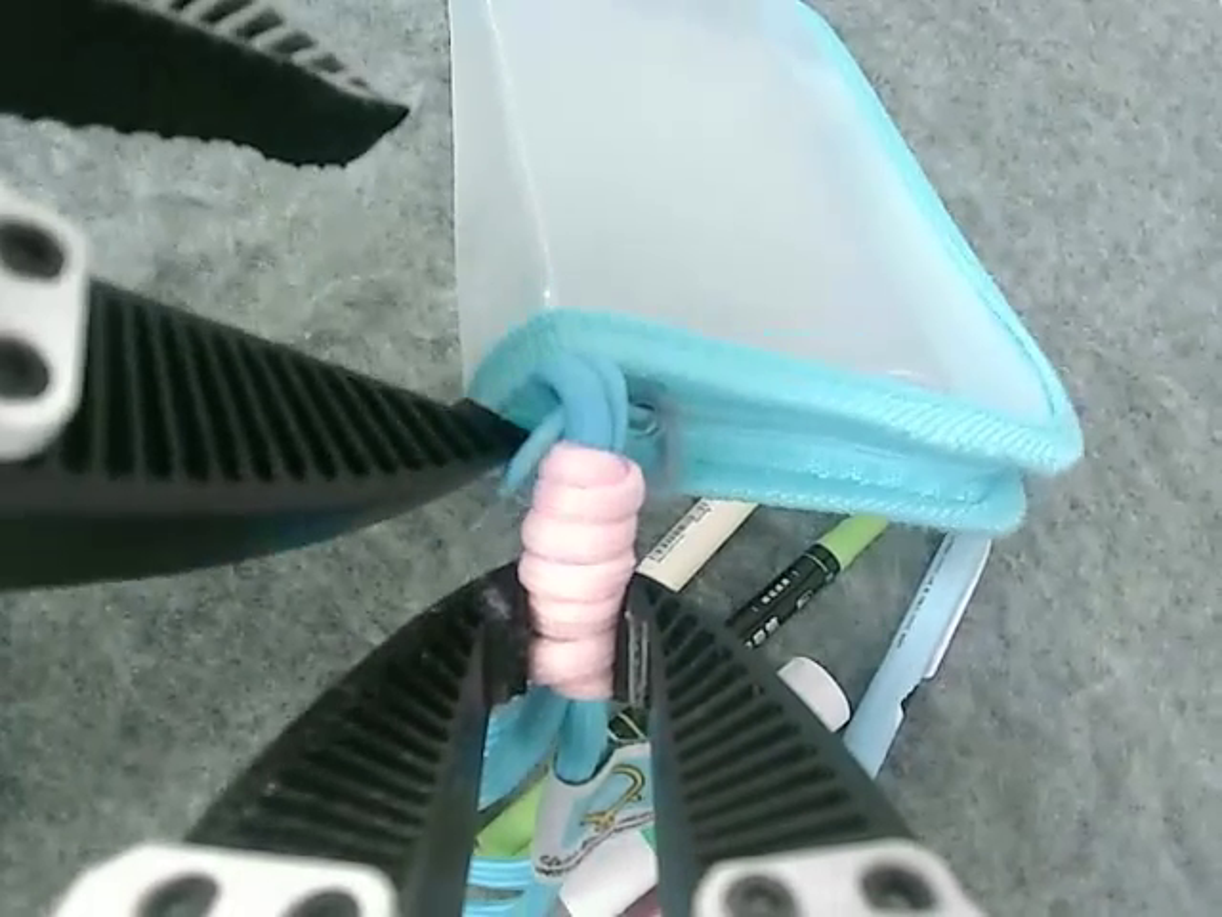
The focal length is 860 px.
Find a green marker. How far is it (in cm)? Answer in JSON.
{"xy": [818, 568], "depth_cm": 22.9}
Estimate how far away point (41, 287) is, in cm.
6.7
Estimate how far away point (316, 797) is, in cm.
8.0
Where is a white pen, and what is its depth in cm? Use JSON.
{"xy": [697, 539], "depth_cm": 22.2}
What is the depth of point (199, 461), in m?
0.08
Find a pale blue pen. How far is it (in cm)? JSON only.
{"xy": [917, 660], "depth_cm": 22.9}
